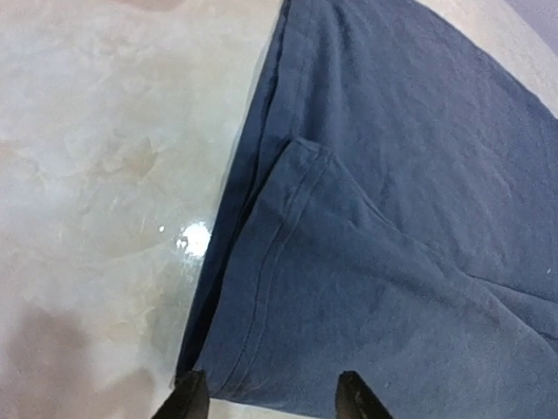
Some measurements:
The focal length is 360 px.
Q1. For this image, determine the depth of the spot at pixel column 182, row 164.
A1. 17.6 centimeters

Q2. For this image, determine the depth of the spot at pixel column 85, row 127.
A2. 16.0 centimeters

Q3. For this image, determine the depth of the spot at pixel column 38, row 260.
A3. 13.8 centimeters

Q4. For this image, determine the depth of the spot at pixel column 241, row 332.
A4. 16.2 centimeters

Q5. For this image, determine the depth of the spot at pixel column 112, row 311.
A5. 14.7 centimeters

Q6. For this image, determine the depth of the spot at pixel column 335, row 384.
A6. 17.7 centimeters

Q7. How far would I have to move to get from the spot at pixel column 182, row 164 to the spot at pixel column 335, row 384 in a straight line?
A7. 14.1 centimeters

